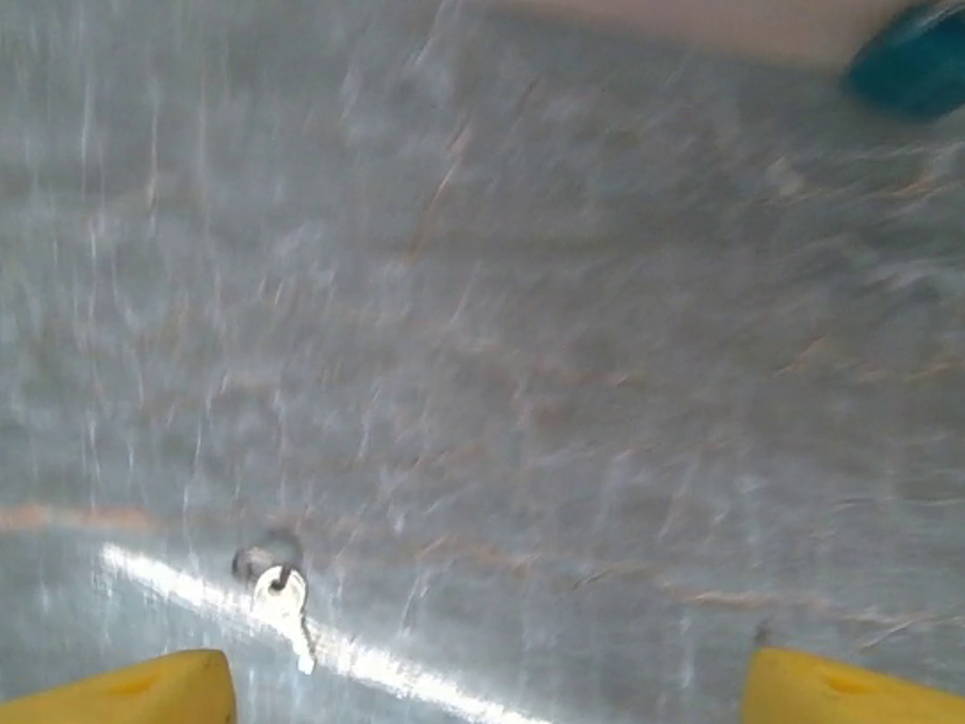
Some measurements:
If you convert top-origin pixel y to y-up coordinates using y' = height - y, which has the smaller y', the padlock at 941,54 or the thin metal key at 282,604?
The thin metal key.
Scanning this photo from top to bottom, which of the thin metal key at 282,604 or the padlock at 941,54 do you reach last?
The thin metal key.
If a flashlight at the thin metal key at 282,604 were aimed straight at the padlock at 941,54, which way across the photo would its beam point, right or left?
Right.
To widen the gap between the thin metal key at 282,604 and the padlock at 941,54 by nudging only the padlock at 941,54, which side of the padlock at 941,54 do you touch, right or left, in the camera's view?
Left.
